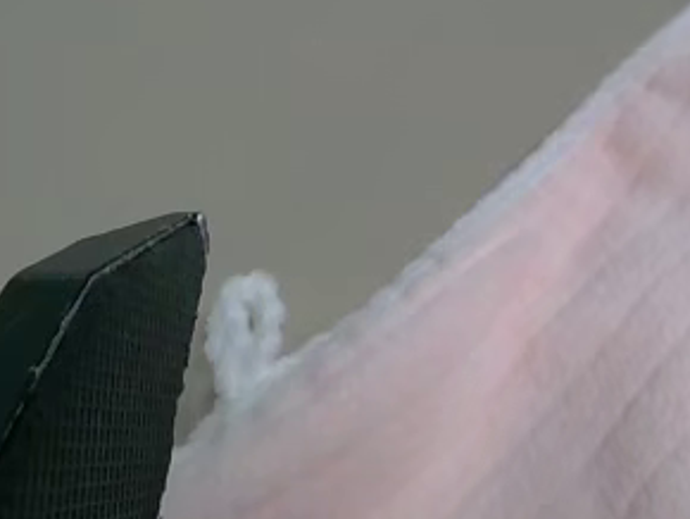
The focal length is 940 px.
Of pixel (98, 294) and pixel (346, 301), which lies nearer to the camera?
Pixel (98, 294).
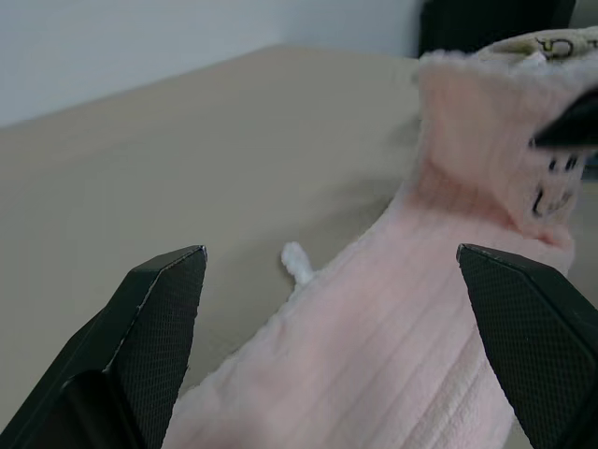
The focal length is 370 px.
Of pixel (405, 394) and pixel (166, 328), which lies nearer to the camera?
Pixel (166, 328).
